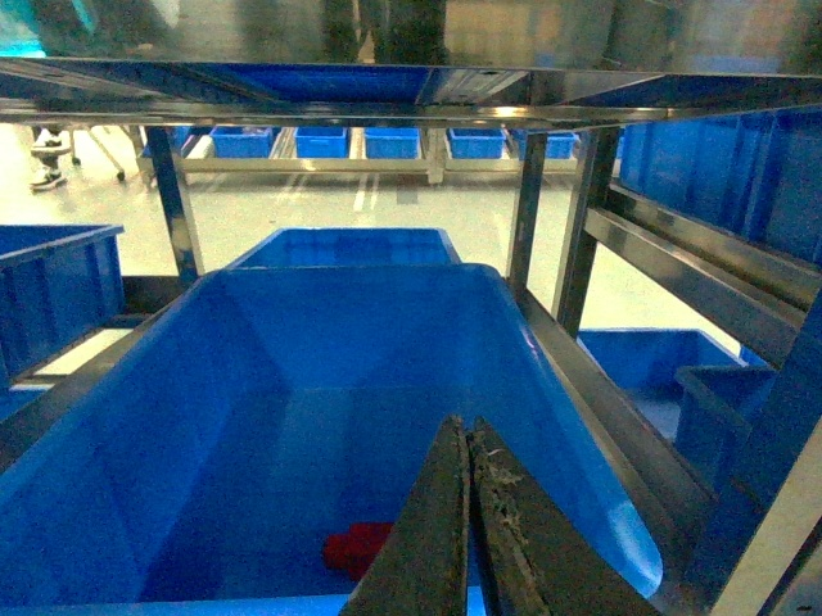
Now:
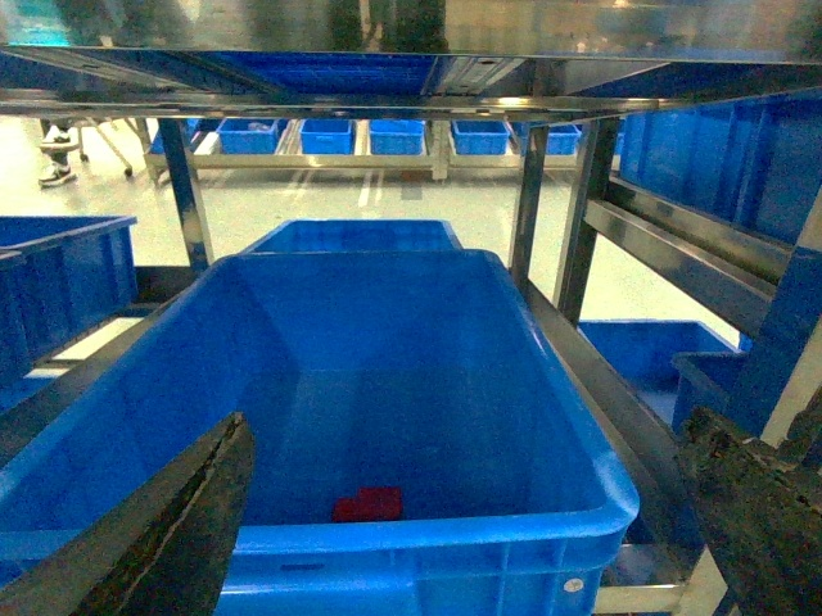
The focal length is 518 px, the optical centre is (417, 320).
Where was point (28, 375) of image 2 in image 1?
[7, 392]
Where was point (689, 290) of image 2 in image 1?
[695, 305]
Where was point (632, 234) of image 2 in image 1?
[633, 244]
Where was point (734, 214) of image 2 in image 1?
[742, 227]
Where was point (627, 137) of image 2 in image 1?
[627, 144]
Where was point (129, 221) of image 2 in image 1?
[115, 230]
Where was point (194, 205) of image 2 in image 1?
[183, 213]
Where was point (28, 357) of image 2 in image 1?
[8, 374]
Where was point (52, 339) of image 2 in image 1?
[33, 354]
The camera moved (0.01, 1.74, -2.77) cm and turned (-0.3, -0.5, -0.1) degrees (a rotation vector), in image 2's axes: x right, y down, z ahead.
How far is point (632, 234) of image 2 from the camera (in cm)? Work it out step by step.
Match in image 1: (633, 244)
Lens distortion: small
With the camera's turn undone = (633, 244) rotated by (0.3, 0.5, 0.1) degrees = (639, 241)
Parallax in x = 639 − 632 = 7 px, too small to triangulate
Depth by eye ≈ 79.8 cm
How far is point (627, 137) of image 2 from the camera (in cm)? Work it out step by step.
Match in image 1: (627, 144)
Lens distortion: small
With the camera's turn undone = (627, 144) rotated by (0.3, 0.5, 0.1) degrees = (633, 141)
Parallax in x = 633 − 627 = 6 px, too small to triangulate
Depth by eye ≈ 98.8 cm
